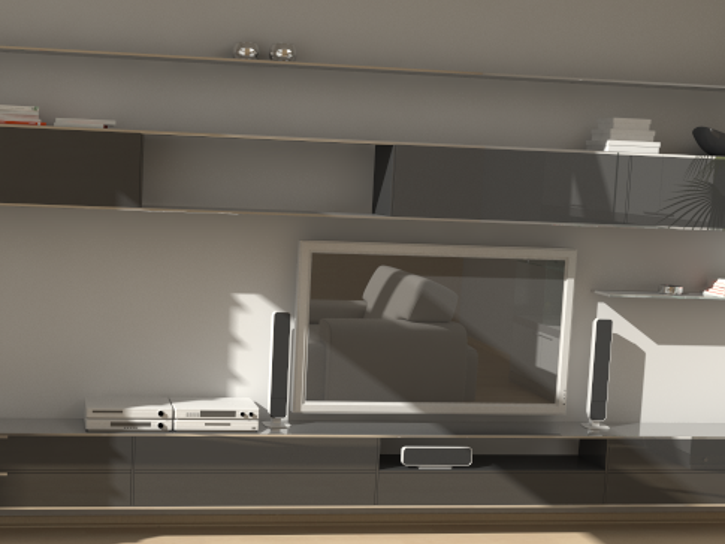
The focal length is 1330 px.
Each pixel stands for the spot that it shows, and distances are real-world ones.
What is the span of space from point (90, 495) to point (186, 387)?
636 mm

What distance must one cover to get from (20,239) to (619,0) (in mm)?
2753

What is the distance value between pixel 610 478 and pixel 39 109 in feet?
9.37

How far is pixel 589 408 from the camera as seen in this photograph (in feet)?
19.3

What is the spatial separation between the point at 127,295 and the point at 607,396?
2.20m

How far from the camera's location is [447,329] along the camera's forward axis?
5721 millimetres

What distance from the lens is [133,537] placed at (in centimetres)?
538

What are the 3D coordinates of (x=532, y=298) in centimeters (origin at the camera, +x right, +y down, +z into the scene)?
(73, 12, 580)

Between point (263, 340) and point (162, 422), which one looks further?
point (263, 340)

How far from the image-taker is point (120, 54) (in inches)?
204

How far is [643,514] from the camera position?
20.0 feet

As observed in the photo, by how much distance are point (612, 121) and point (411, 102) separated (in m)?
0.84

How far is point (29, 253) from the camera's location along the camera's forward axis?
5360 mm

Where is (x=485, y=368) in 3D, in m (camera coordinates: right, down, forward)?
(0.53, 0.42, 5.78)

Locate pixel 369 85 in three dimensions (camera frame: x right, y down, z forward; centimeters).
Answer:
(3, -78, 563)

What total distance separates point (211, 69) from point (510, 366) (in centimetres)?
181

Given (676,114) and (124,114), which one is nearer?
(124,114)

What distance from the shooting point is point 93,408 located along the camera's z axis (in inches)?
205

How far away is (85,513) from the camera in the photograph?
18.1 feet

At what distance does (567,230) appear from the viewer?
5.90 meters
